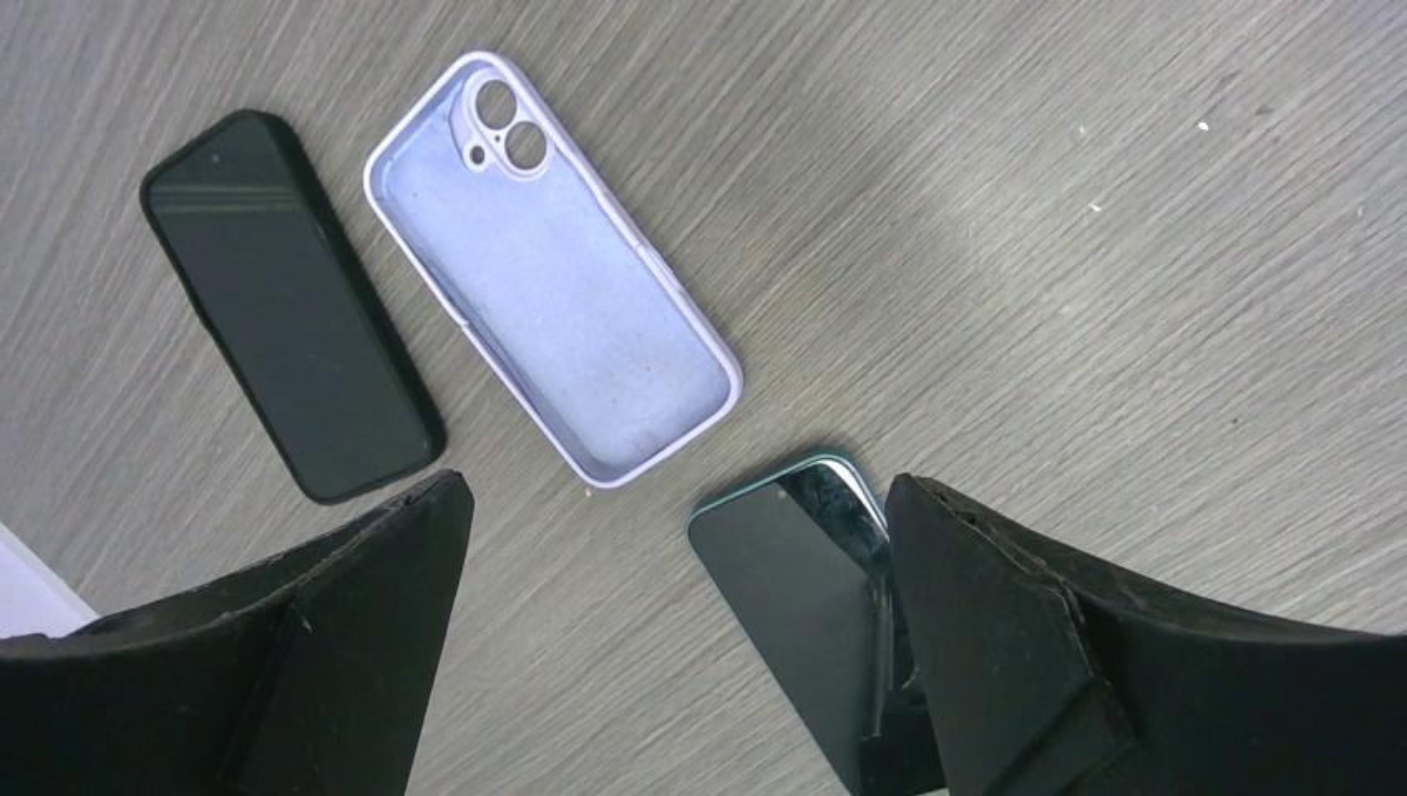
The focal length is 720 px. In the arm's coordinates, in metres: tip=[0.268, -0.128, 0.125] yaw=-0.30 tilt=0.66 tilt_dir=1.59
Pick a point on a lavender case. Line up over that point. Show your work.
Lavender case: pixel (540, 266)
Spot straight below the gripper: (769, 374)
Gap right in the image ≈ -0.085 m
Gap up in the image ≈ 0.038 m
Image right, in the arm's axes = (cos(yaw), sin(yaw)) = (cos(-0.30), sin(-0.30)) = (0.955, -0.296)
Image up, in the arm's axes = (-sin(yaw), cos(yaw)) = (0.296, 0.955)
Move = gap right · image right + gap up · image up = -0.085 · (0.955, -0.296) + 0.038 · (0.296, 0.955) = (-0.070, 0.061) m
Target = tip + move = (0.268, -0.128) + (-0.070, 0.061) = (0.198, -0.067) m
Length of the move = √((-0.070)² + 0.061²) = 0.093 m
Lined up to begin with (within 0.02 m)? 0.093 ≥ 0.02, so no
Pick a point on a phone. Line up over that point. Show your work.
Phone: pixel (236, 208)
Spot straight below the gripper: (769, 374)
Gap right in the image ≈ -0.207 m
Gap up in the image ≈ 0.058 m
Image right, in the arm's axes = (cos(yaw), sin(yaw)) = (cos(-0.30), sin(-0.30)) = (0.955, -0.296)
Image up, in the arm's axes = (-sin(yaw), cos(yaw)) = (0.296, 0.955)
Move = gap right · image right + gap up · image up = -0.207 · (0.955, -0.296) + 0.058 · (0.296, 0.955) = (-0.181, 0.117) m
Target = tip + move = (0.268, -0.128) + (-0.181, 0.117) = (0.087, -0.011) m
Length of the move = √((-0.181)² + 0.117²) = 0.216 m
Lined up to begin with (within 0.02 m)? 0.216 ≥ 0.02, so no
